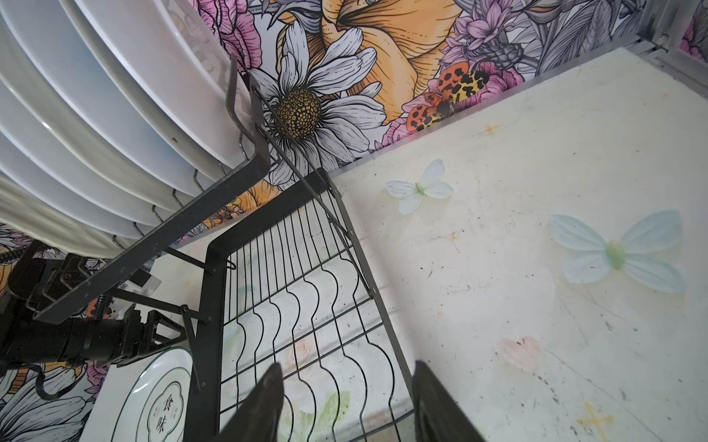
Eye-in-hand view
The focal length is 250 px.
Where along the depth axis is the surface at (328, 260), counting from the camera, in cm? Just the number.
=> 40.8
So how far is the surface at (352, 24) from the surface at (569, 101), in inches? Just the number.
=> 13.4
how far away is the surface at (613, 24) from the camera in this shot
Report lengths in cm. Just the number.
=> 38.8
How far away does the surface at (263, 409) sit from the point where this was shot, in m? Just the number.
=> 0.071
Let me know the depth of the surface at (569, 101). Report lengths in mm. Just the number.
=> 367
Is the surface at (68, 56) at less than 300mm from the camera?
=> Yes.
